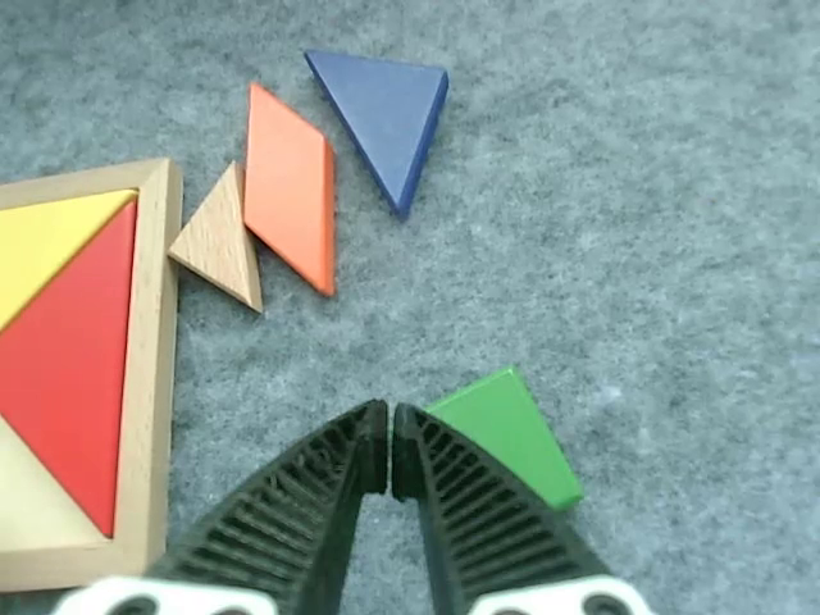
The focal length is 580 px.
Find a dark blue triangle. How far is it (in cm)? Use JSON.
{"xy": [383, 115], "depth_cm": 16.8}
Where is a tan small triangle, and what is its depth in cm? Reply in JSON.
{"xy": [219, 244], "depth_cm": 16.6}
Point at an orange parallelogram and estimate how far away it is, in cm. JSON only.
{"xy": [287, 186], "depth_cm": 16.8}
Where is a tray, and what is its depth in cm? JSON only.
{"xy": [154, 385], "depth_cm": 15.5}
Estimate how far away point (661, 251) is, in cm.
15.5
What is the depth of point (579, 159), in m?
0.17
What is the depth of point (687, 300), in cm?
15.0
